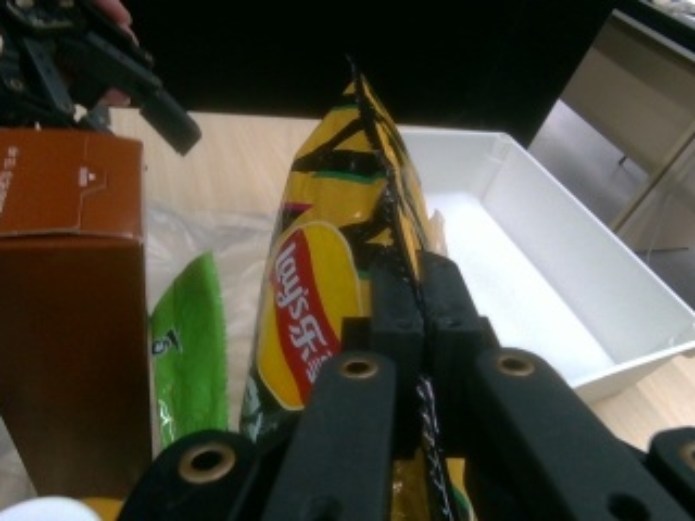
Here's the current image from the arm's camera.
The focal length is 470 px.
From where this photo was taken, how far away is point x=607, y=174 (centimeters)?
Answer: Roughly 232.4 cm from the viewpoint.
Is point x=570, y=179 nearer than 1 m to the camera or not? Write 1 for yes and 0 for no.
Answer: 0
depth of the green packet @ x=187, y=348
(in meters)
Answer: Its depth is about 0.175 m.
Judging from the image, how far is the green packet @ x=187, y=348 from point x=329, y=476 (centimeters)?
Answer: Best guess: 13.5 cm.
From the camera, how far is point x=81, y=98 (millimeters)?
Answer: Point x=81, y=98 sits about 304 mm away.
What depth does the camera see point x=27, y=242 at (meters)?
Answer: About 0.125 m from the camera.
